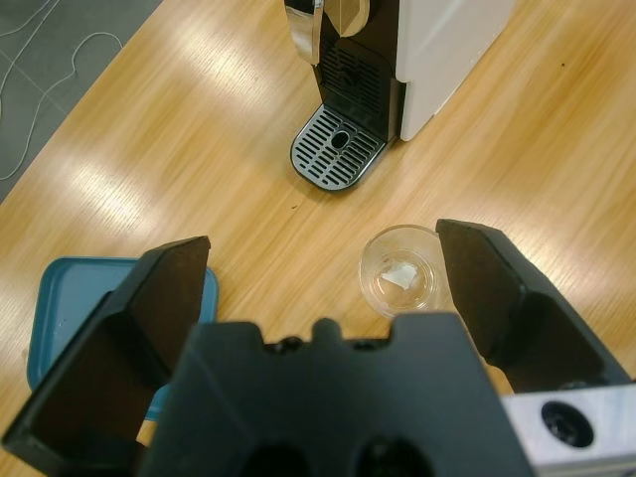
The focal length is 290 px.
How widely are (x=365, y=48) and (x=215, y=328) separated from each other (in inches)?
8.58

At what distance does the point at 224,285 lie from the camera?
0.328 m

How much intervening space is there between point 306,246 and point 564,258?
0.247 m

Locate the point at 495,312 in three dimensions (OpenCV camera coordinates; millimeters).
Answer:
(48, 15, 83)

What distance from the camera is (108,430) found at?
0.222ft

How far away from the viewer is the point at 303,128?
31.2cm

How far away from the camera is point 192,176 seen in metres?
0.357

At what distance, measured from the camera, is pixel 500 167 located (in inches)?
11.61

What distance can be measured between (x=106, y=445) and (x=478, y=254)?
0.343 ft

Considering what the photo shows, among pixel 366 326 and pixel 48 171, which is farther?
pixel 48 171

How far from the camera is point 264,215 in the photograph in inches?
13.10

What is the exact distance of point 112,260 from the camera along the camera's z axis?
1.150ft

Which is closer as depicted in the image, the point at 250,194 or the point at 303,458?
the point at 303,458

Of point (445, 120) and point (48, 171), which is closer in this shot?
point (445, 120)

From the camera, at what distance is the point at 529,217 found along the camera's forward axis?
0.928 ft

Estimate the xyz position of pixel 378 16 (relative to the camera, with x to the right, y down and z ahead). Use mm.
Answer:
(31, -139, 169)

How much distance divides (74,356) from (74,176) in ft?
1.483

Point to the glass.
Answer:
(399, 271)
